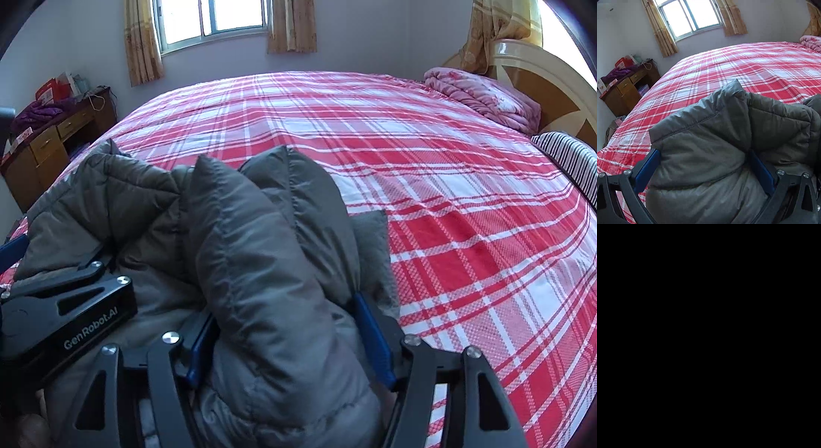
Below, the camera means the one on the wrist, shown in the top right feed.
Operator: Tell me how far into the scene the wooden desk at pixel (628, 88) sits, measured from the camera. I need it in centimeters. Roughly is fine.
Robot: 121 cm
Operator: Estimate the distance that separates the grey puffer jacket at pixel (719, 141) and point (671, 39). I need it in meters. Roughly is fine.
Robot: 1.98 m
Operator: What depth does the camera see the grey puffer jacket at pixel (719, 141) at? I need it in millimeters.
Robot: 101 mm
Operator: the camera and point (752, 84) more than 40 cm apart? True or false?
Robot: false
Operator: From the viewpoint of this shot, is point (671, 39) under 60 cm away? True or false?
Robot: false
